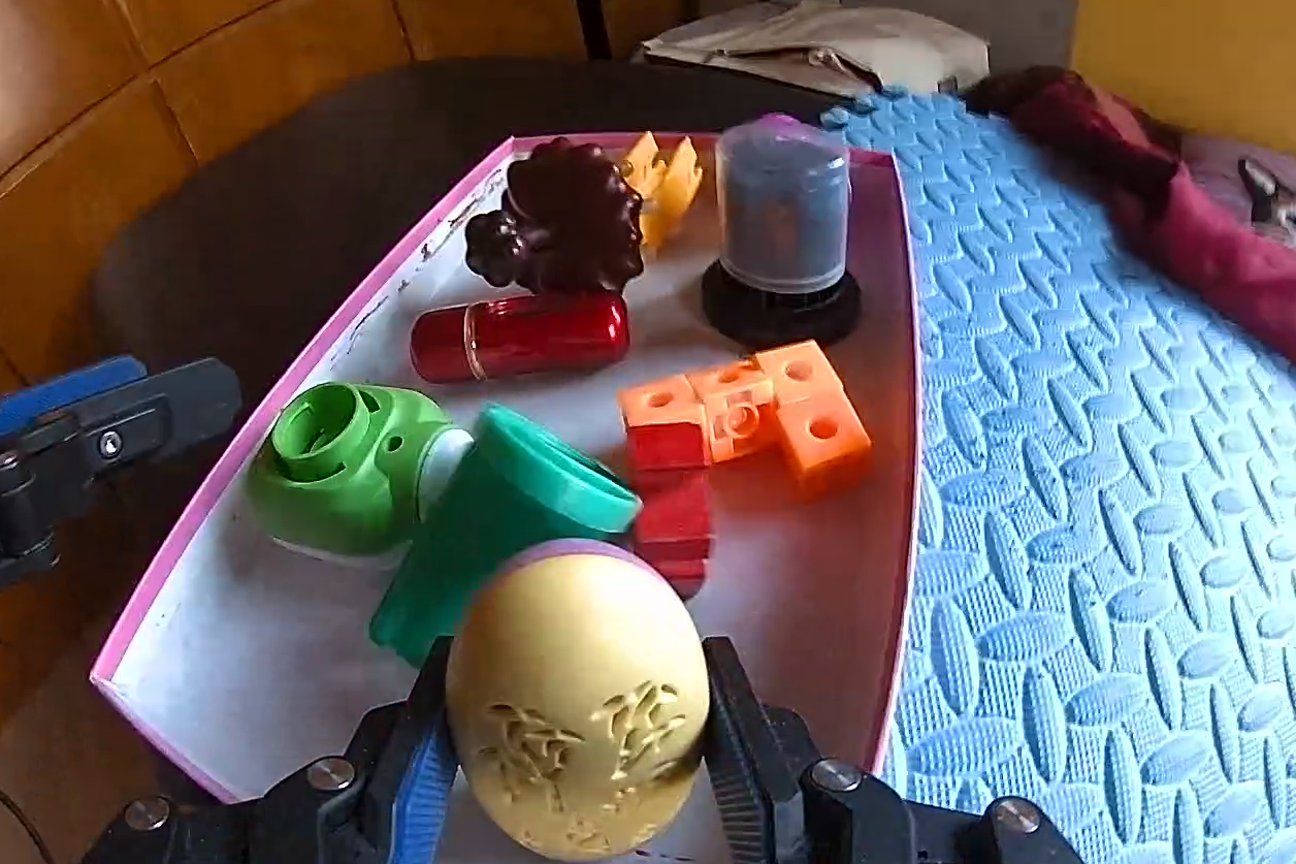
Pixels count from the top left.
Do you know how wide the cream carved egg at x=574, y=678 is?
4.1 centimetres

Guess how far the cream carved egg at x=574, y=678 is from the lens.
8.7 centimetres

